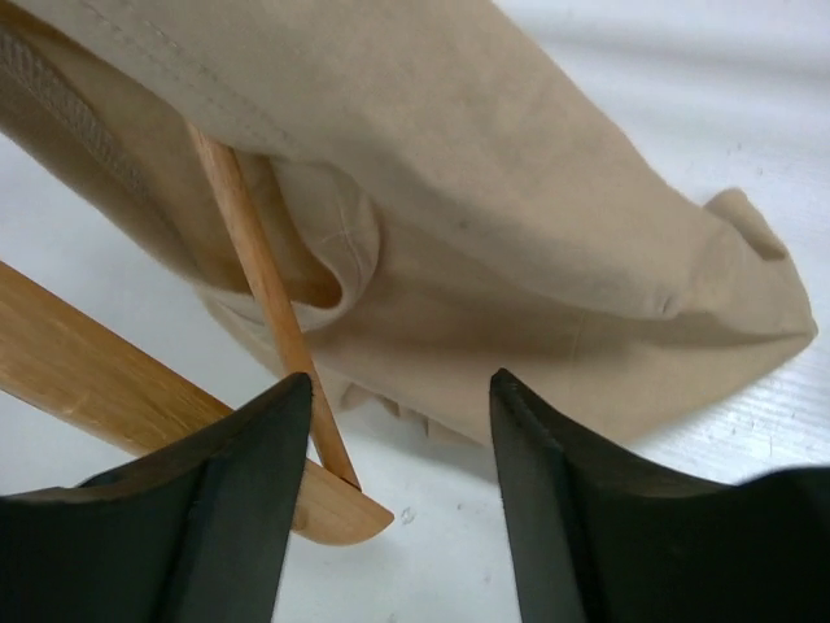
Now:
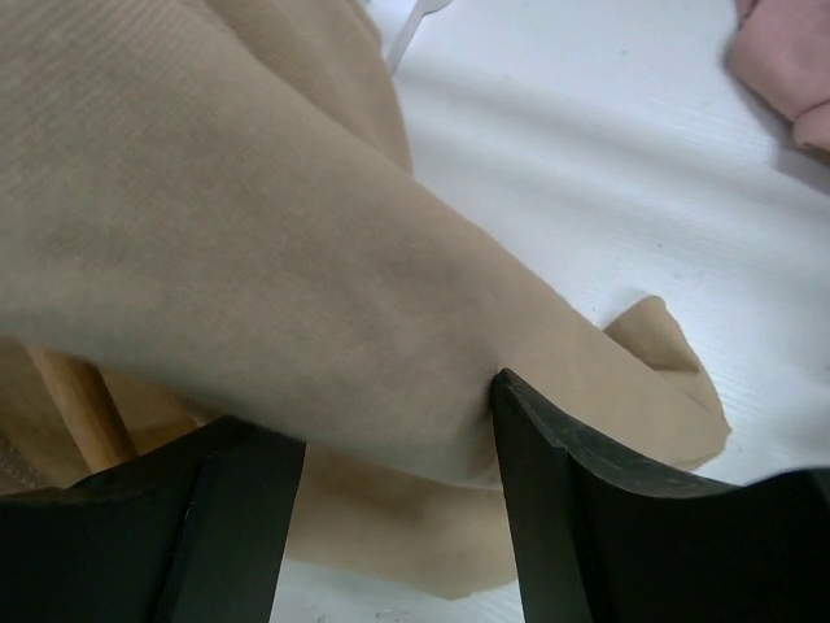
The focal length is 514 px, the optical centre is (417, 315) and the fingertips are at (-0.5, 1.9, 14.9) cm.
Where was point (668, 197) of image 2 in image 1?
[748, 98]
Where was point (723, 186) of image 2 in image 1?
[813, 77]
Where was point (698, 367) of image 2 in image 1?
[783, 254]
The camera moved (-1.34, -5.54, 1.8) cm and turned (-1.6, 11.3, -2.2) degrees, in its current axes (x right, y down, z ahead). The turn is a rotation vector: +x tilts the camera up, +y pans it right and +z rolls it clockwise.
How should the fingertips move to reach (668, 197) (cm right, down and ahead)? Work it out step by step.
In image 1: (748, 98)
Lens distortion: small
With the camera's turn undone = (748, 98) rotated by (1.6, -11.3, 2.2) degrees = (629, 113)
Shift in y = 113 - 197 = -84 px
Pixels from centre = 113 - 315 = -202 px
Depth = (focal length * move down - pixels from centre * move ahead) / shift = (514 * (-5.54) - (-202) * 1.8) / (-84) = (-2847.56 - (-363.6)) / (-84) = -2483.96 / (-84) = 29.6 cm
Right of the camera = (x - centre x) * depth / focal length = (668 - 417) * 29.6 / 514 = 14.5 cm
Down from the camera = (y - centre y) * depth / focal length = (197 - 315) * 29.6 / 514 = -6.8 cm
Offset = (right, down, depth) - fingertips = (14.5, -6.8, 29.6) - (-0.5, 1.9, 14.9) = (15.0, -8.7, 14.7) cm
Would the fingertips close on that exact spot? no
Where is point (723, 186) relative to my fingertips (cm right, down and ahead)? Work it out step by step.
In image 1: (813, 77)
Lens distortion: small
With the camera's turn undone = (813, 77) rotated by (1.6, -11.3, 2.2) degrees = (682, 101)
Shift in y = 101 - 186 = -85 px
Pixels from centre = 101 - 315 = -214 px
Depth = (focal length * move down - pixels from centre * move ahead) / shift = (514 * (-5.54) - (-214) * 1.8) / (-85) = (-2847.56 - (-385.2)) / (-85) = -2462.36 / (-85) = 29.0 cm
Right of the camera: about 17.5 cm
Down from the camera: about -7.3 cm
Offset = (right, down, depth) - fingertips = (17.5, -7.3, 29.0) - (-0.5, 1.9, 14.9) = (18.0, -9.2, 14.1) cm
Would the fingertips close on that exact spot? no
